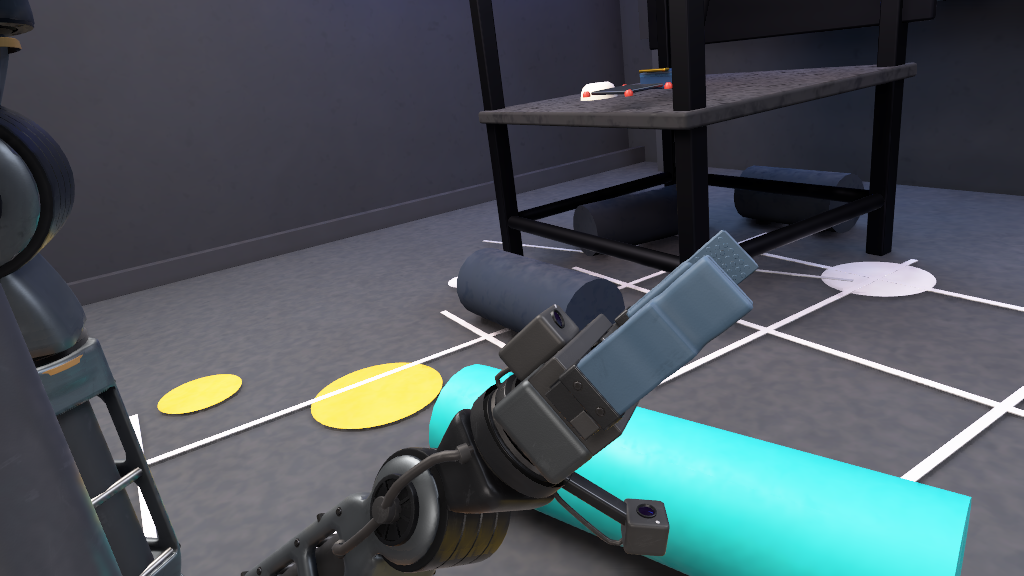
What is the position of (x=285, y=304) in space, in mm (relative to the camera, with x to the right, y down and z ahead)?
(-1016, 74, 2918)

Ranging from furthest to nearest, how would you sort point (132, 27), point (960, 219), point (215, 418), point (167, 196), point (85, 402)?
point (167, 196) → point (132, 27) → point (960, 219) → point (215, 418) → point (85, 402)

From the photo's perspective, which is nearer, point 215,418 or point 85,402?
point 85,402

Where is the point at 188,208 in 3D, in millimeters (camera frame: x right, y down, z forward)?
(-1803, -443, 3626)

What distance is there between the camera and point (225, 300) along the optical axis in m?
3.087

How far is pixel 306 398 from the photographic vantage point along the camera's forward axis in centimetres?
202.8

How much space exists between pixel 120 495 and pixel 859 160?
3.963 meters

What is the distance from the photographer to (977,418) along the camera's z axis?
59.22 inches

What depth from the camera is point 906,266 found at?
239.6 cm

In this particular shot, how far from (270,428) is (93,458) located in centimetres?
144.8

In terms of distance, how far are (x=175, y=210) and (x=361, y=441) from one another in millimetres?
2494

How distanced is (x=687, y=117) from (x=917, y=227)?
1.634 metres

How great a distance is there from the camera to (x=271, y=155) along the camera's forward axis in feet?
12.453

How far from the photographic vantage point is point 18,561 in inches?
7.76

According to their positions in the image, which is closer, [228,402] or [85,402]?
[85,402]

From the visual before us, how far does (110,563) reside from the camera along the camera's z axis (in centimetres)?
23.0

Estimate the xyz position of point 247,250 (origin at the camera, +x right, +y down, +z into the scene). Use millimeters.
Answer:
(-1492, -212, 3671)

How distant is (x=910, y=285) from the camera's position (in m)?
2.230

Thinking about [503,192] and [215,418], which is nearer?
[215,418]

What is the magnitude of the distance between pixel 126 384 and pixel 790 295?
7.784 ft

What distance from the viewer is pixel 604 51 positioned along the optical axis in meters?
4.883

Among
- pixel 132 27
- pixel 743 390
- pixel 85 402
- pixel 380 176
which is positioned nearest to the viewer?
pixel 85 402

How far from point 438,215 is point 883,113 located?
2.612 metres
